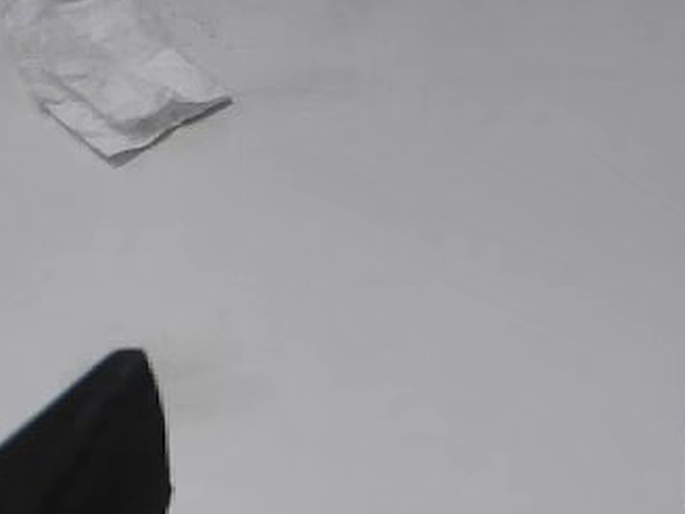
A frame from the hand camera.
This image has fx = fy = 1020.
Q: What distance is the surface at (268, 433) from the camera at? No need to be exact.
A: 34 cm
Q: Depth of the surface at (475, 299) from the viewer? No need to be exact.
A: 37 cm
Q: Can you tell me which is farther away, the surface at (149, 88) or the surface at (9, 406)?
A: The surface at (149, 88)
